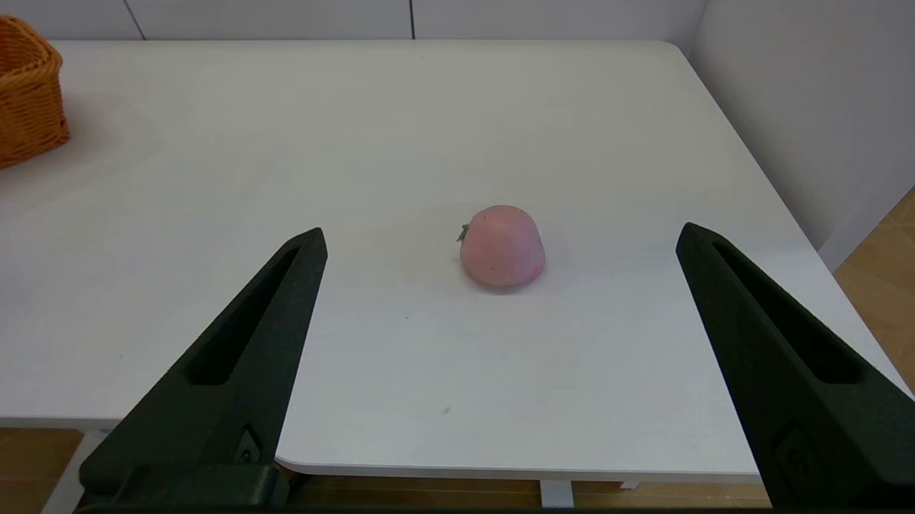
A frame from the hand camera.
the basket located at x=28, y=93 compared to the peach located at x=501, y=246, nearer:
peach
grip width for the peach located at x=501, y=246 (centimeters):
6.0
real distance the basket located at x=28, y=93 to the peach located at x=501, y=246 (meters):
0.463
